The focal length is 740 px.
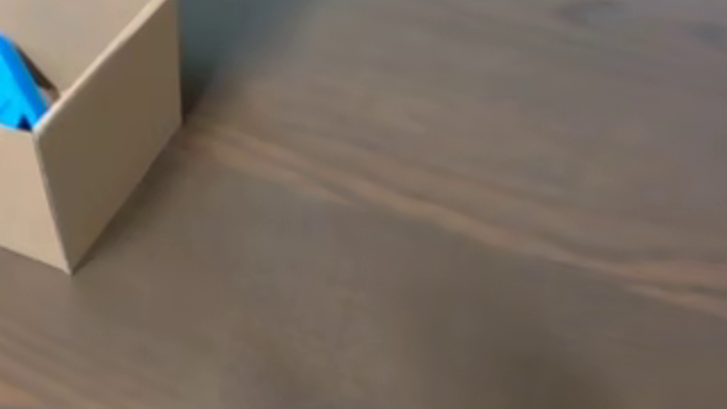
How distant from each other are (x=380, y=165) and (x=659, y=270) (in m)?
0.16

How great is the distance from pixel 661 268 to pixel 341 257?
0.560ft

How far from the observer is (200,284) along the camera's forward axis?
0.38 metres

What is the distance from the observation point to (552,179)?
470 mm

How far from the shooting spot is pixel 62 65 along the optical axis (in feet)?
1.50

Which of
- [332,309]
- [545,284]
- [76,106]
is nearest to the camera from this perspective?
[76,106]

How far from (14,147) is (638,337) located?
316 mm

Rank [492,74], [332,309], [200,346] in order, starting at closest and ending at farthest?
1. [200,346]
2. [332,309]
3. [492,74]

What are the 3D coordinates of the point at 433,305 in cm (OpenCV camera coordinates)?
(3.4, 5.2, 39.5)

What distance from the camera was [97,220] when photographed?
1.265ft

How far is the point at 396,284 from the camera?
40.1cm

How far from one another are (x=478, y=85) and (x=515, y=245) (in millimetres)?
141

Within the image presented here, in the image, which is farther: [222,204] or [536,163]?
[536,163]

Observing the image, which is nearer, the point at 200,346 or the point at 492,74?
the point at 200,346

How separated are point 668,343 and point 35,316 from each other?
317 mm

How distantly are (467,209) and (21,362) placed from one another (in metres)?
0.26

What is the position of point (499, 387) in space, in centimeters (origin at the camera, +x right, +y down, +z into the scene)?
(6.2, 8.7, 36.7)

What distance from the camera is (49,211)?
0.34m

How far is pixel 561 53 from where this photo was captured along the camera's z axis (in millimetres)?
562

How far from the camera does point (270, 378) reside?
1.149 ft

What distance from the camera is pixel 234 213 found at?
1.371 ft

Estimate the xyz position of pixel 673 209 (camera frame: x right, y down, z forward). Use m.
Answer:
(0.172, 0.003, 0.466)

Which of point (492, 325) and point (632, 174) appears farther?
point (632, 174)
